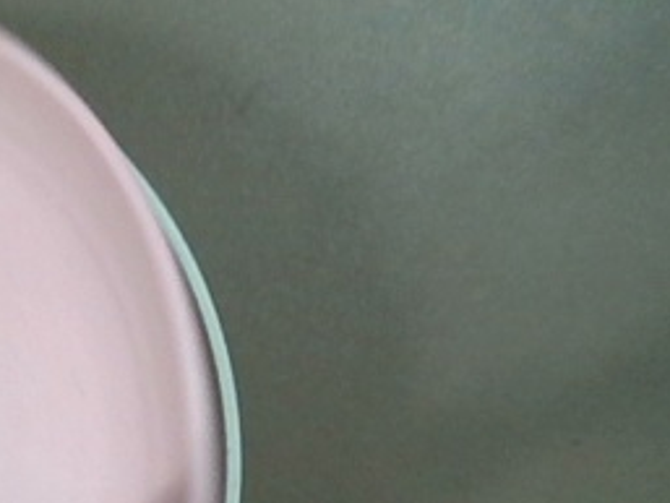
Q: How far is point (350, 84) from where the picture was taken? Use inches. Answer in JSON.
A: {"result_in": 9.4}
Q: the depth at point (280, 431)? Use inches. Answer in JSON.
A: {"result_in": 9.1}
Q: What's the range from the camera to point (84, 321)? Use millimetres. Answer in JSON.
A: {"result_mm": 193}
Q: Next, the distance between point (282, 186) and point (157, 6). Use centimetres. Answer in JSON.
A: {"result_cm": 5.2}
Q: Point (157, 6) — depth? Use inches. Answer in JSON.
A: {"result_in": 9.3}
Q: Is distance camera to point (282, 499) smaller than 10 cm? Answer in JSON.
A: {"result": false}
